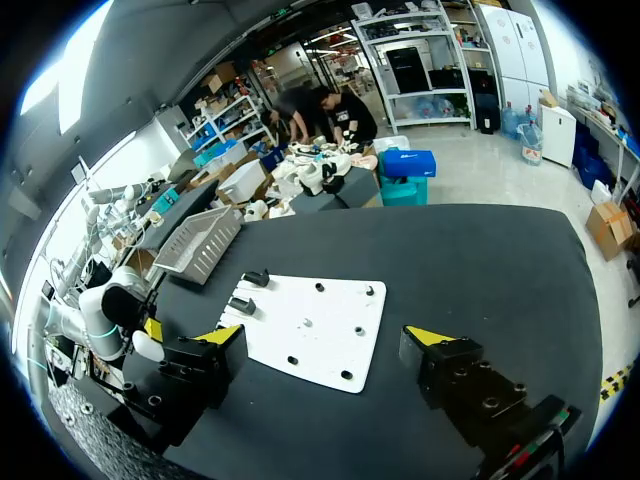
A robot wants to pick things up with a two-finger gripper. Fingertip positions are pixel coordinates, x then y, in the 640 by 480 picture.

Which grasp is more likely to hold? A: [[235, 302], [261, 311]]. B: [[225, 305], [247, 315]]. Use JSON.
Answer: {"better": "A", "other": "finger_hits_object"}

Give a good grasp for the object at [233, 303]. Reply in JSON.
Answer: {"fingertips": [[231, 319], [258, 298]]}

